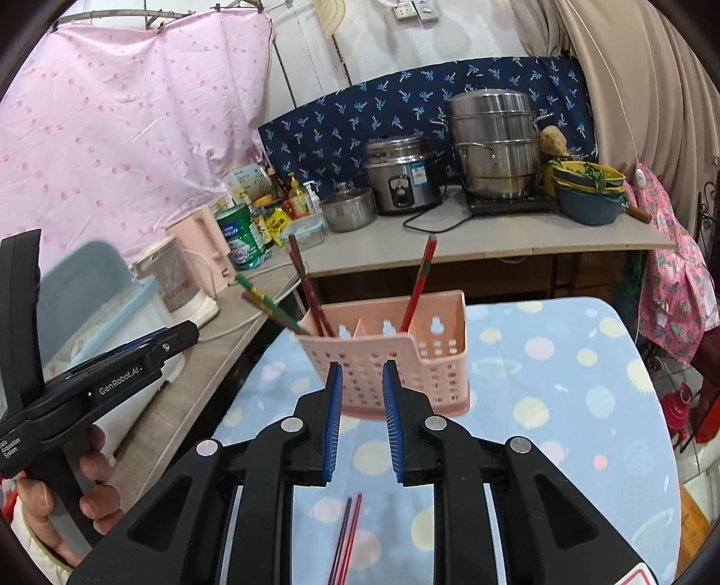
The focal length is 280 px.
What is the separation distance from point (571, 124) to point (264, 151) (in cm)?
134.0

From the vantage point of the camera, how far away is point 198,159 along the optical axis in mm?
800

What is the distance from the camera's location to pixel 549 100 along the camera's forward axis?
2.183 feet

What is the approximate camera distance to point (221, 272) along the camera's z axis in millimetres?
724

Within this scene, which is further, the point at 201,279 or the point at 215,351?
the point at 201,279

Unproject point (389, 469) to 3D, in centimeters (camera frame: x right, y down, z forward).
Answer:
(3.1, 19.6, 28.5)

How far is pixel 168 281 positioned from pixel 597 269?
116.7 centimetres

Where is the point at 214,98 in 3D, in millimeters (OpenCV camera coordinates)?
(-582, -801, 761)

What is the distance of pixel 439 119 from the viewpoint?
884 mm

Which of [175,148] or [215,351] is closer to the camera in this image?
[215,351]

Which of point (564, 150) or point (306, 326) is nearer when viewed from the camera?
point (306, 326)

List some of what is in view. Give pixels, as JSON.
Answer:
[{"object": "pink perforated utensil holder", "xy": [396, 356]}]

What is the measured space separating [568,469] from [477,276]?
22.89 inches

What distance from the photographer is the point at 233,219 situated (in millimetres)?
783

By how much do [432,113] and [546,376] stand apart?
100.8 centimetres

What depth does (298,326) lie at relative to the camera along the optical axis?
310 millimetres

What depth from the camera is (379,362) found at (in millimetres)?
288

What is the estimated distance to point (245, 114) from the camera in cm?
91.5
